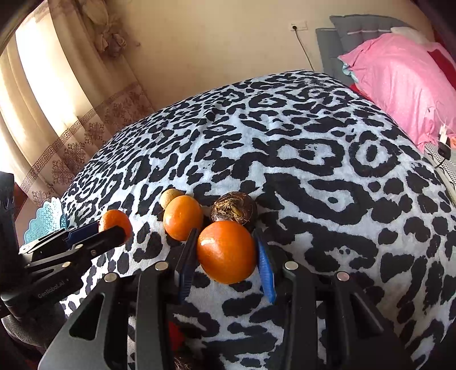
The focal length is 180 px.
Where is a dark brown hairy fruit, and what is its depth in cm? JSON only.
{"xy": [234, 209], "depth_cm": 13.9}
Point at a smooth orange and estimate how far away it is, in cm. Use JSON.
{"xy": [227, 252], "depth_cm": 9.4}
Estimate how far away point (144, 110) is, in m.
1.45
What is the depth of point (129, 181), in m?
0.27
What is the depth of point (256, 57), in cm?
118.4
